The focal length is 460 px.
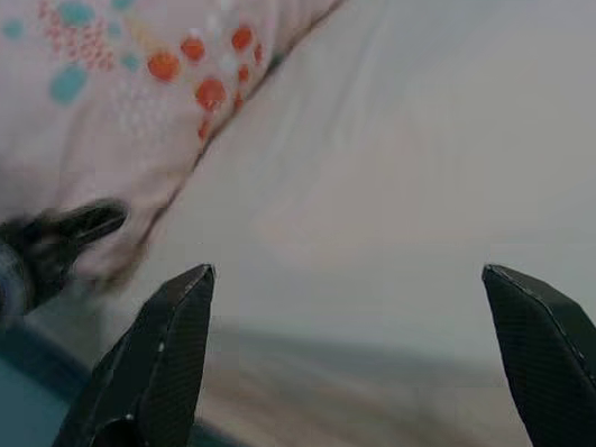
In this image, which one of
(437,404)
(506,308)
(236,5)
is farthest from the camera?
(236,5)

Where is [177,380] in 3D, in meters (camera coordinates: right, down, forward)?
(-0.021, 0.028, 0.081)

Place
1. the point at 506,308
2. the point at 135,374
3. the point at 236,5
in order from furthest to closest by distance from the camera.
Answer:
the point at 236,5 > the point at 506,308 > the point at 135,374

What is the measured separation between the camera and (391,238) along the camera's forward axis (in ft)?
0.929

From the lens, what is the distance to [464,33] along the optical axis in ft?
1.529

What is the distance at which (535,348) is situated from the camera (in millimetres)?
84

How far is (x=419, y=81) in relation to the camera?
422mm

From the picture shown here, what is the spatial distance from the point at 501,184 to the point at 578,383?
229 mm

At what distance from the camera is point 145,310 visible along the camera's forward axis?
85 mm

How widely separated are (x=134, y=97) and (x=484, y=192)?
330 millimetres

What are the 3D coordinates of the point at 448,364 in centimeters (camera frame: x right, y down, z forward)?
(7.5, 7.0, 22.2)

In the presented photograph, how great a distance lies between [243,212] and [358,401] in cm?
17.7

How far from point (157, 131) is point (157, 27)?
4.41 inches

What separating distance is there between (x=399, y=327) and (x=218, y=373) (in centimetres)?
14.1

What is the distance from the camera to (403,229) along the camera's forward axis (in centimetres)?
28.4

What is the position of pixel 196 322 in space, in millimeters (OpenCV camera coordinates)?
(-21, 21, 94)

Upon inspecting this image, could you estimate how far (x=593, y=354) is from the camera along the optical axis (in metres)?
0.073

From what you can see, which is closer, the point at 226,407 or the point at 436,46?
the point at 226,407

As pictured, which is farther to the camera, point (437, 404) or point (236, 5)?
point (236, 5)

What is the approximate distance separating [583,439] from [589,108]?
0.299 meters

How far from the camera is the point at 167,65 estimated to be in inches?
18.35

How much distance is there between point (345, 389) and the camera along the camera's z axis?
261 millimetres

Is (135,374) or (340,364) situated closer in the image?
(135,374)
